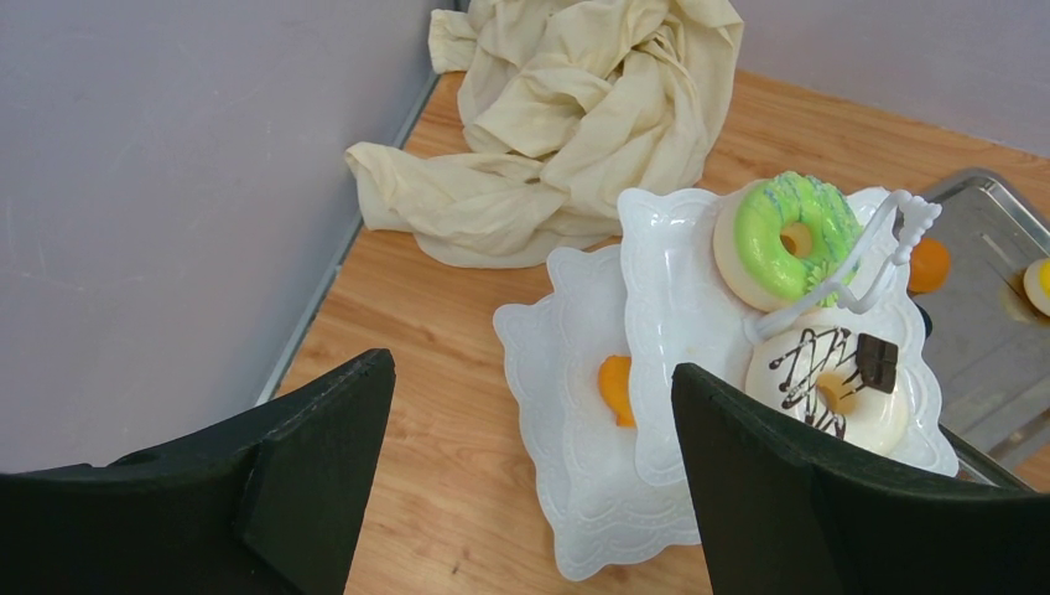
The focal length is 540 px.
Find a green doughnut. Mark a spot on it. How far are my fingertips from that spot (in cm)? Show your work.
Where the fingertips would meet: pixel (532, 369), depth ~ 14.9 cm
Green doughnut: pixel (793, 198), depth ~ 24.7 cm
Forward = object depth - fingertip depth = 24.7 - 14.9 = 9.8 cm
Right of the fingertips ~ 12.1 cm
Down from the fingertips ~ -6.7 cm
Total distance = sqrt(forward**2 + right**2 + down**2) = sqrt(9.8**2 + 12.1**2 + (-6.7)**2) = 17.0 cm
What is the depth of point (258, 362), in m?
0.508
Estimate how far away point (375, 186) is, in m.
0.542
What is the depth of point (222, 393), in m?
0.473
